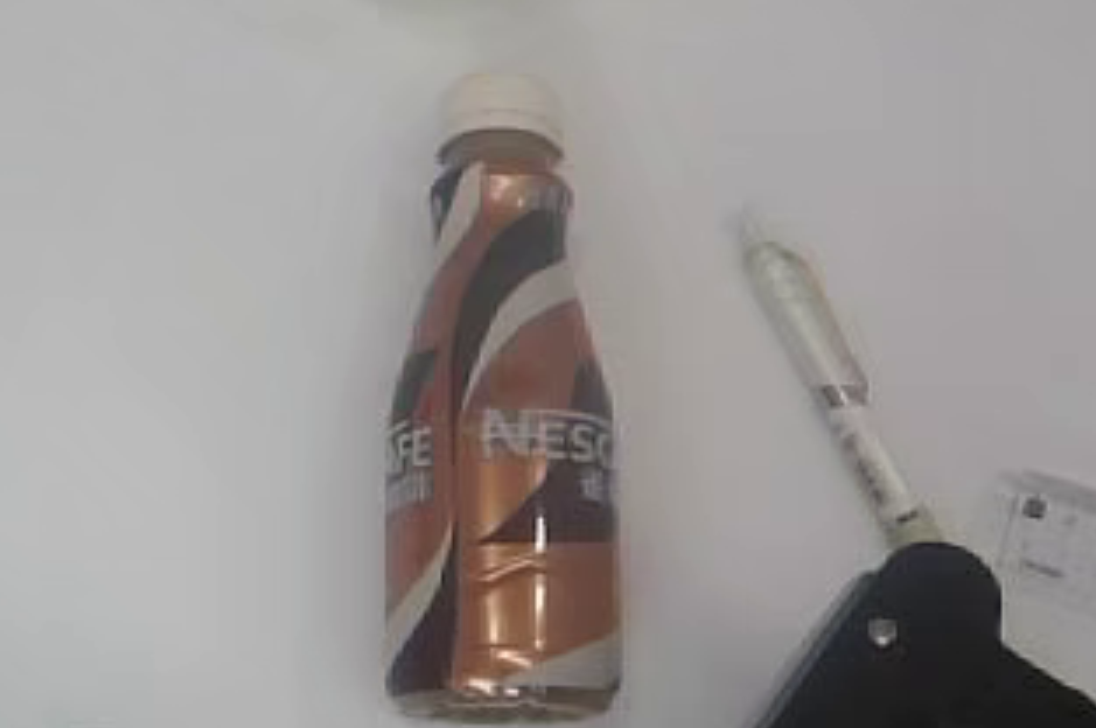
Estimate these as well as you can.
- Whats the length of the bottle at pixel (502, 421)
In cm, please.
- ~16 cm
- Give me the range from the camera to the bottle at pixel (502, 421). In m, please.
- ~0.41 m
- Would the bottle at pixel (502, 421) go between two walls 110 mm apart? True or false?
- true
